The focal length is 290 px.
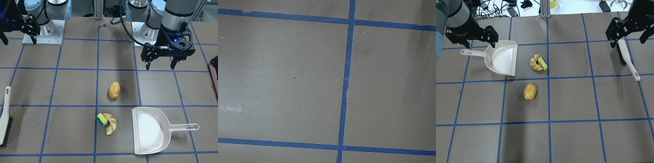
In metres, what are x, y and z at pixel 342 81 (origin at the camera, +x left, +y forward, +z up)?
(-0.028, 0.522, 0.000)

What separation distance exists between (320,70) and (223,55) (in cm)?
17.3

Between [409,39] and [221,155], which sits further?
[221,155]

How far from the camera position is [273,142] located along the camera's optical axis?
555mm

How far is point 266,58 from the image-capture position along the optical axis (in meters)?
0.52

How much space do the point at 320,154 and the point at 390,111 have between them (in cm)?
15.4

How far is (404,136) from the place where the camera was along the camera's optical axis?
0.54 m

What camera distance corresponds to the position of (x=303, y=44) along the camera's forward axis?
512 mm

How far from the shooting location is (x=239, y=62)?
0.53 meters

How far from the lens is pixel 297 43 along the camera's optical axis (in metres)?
0.51

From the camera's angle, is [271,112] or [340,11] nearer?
[340,11]

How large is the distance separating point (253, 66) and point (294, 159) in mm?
192

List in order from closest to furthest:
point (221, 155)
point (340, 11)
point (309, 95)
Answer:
1. point (340, 11)
2. point (309, 95)
3. point (221, 155)

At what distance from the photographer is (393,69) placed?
1.682 feet

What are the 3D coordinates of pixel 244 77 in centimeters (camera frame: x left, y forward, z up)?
(14.8, 53.1, 0.8)

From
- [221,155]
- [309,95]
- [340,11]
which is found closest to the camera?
[340,11]

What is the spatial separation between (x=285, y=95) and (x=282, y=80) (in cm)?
2.9

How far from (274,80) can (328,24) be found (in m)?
0.14

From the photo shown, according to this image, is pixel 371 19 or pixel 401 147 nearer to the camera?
pixel 371 19

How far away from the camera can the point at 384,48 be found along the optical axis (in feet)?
1.66

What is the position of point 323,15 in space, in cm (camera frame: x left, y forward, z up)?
(0.6, 49.9, 11.6)

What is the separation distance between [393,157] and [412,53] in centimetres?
20.4

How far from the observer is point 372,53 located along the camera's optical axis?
50.9 centimetres
